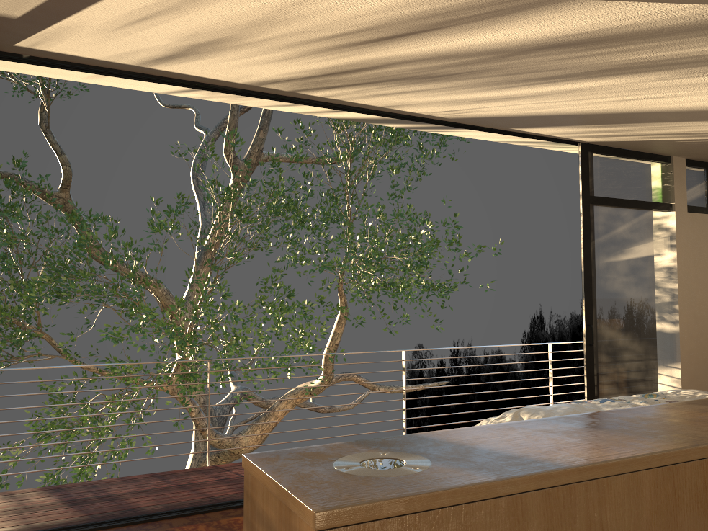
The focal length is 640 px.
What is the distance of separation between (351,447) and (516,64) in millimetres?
2185

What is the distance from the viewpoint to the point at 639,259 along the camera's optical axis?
529 centimetres

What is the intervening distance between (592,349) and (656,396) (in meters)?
1.10

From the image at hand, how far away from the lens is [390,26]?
2325mm

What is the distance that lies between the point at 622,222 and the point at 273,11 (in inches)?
155

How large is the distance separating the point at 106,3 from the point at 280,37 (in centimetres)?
65

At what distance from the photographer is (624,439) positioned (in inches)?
40.8

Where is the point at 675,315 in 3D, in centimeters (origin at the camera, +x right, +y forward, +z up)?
(283, 544, -45)

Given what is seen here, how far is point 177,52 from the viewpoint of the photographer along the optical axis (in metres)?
3.06

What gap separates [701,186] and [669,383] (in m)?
1.84

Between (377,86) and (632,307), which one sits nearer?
(377,86)

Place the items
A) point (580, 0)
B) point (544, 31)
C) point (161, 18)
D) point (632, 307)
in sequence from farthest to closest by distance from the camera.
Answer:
point (632, 307) → point (161, 18) → point (544, 31) → point (580, 0)

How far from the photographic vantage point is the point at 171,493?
13.4 feet

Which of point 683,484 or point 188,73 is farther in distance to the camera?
point 188,73

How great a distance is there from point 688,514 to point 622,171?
189 inches

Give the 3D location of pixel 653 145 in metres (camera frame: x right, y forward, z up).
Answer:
(2.38, 4.89, 0.95)

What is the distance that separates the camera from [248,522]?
959 millimetres

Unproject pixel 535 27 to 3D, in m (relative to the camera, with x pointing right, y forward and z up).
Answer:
(0.64, 2.18, 0.83)

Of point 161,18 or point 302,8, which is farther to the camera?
point 161,18

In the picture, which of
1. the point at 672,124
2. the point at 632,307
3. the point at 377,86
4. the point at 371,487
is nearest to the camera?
the point at 371,487

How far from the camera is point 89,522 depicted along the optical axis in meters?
3.57

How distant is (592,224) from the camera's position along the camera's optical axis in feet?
16.7

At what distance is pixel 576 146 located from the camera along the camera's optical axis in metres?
5.42
